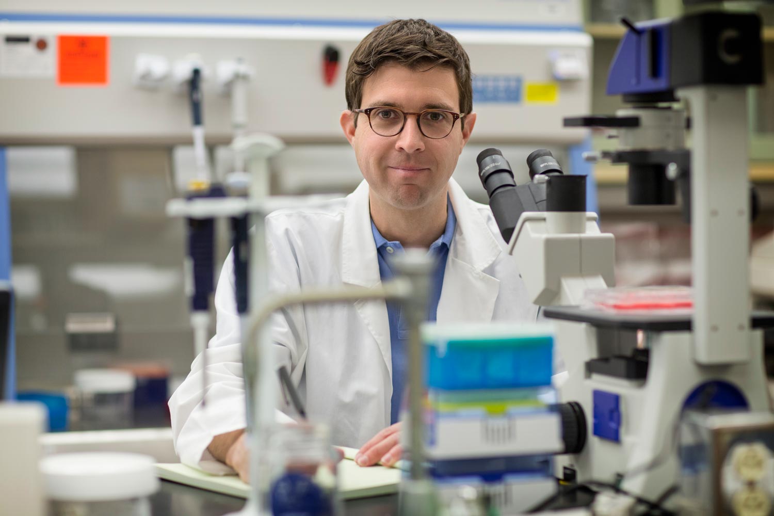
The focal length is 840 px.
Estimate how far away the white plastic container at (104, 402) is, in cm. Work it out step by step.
Endpoints: (74, 384), (135, 384)
Actual span ~ 16.0 cm
Span in pixels = 135 - 74 = 61 px
Depth = focal length * actual span / span in pixels = 840 * 16.0 / 61 = 220.3 cm
